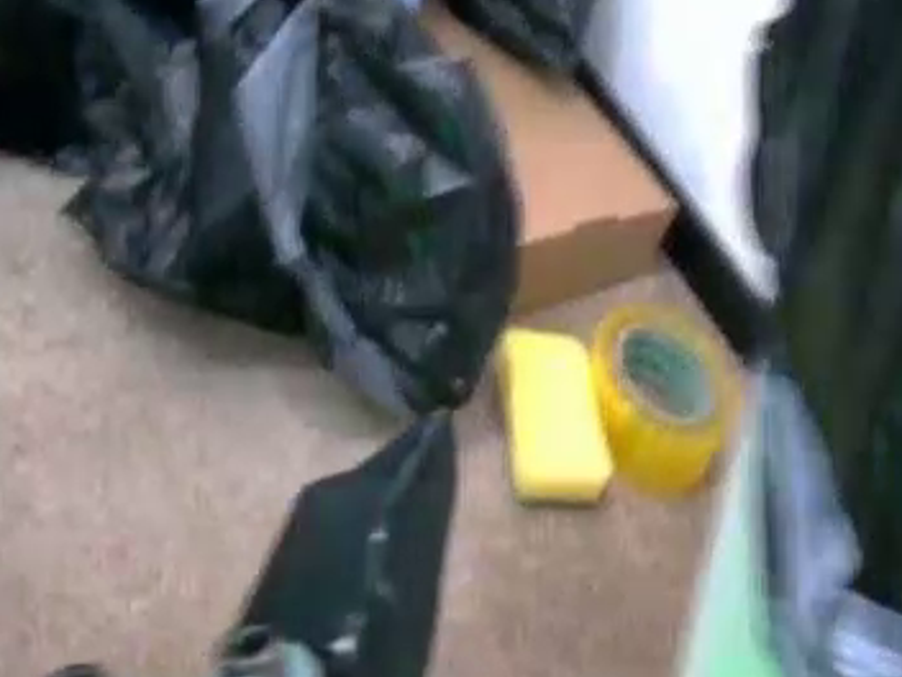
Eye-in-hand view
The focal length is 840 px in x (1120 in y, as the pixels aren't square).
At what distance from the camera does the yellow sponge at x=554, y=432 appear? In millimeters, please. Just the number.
604

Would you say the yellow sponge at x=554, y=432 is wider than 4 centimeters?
Yep.

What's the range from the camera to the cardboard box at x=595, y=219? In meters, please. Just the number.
0.710

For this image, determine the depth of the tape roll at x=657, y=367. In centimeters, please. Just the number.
68.7

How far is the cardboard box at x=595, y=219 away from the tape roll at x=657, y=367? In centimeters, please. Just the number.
11.1

